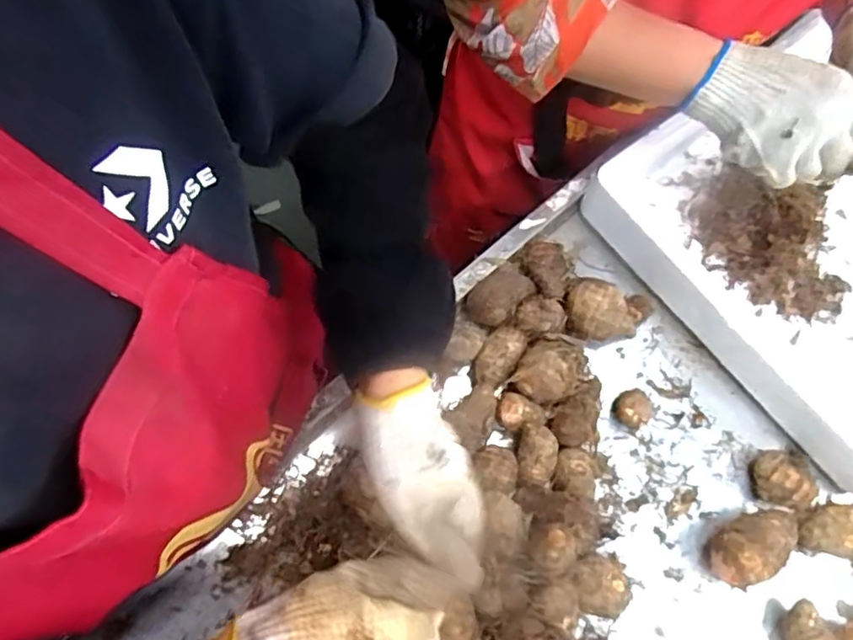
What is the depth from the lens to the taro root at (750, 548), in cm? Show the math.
Opposite edges: (703, 548), (795, 547)
Real size parallel to the image plane ≈ 7.9 cm
Size in pixels = √((795 − 703)² + (548 − 547)²) = 92 px
Focal length ≈ 620 px
Depth = focal length × real size ÷ size in pixels = 620 × 7.9 ÷ 92 = 53.2 cm
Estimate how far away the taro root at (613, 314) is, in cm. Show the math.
Opposite edges: (564, 308), (652, 308)
Real size parallel to the image plane ≈ 8.4 cm
Size in pixels = 652 − 564 = 88 px
Depth = focal length × real size ÷ size in pixels = 620 × 8.4 ÷ 88 = 59.2 cm
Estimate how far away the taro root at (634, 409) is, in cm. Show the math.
Opposite edges: (617, 421), (645, 393)
Real size parallel to the image plane ≈ 3.8 cm
Size in pixels = √((645 − 617)² + (421 − 393)²) = 40 px
Depth = focal length × real size ÷ size in pixels = 620 × 3.8 ÷ 40 = 58.9 cm
